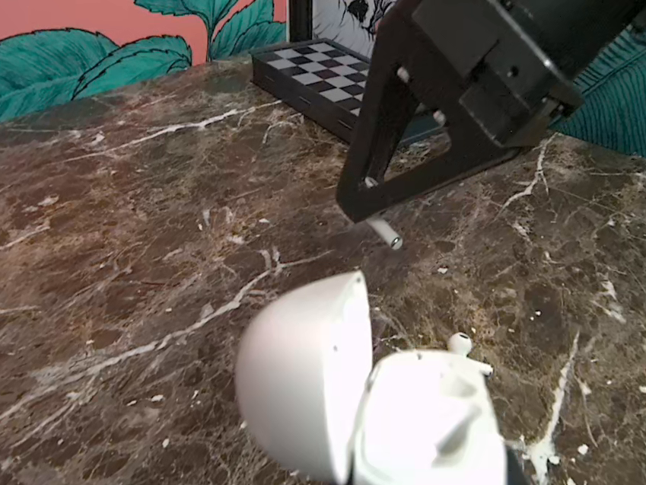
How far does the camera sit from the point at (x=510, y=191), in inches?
roughly 19.3 in
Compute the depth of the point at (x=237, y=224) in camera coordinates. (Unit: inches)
roughly 17.8 in
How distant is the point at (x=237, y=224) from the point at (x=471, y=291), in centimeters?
roughly 20.1 cm
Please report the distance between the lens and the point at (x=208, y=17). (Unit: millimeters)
roughly 773 mm
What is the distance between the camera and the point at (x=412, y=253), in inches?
roughly 16.5 in
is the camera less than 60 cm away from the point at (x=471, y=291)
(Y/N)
Y
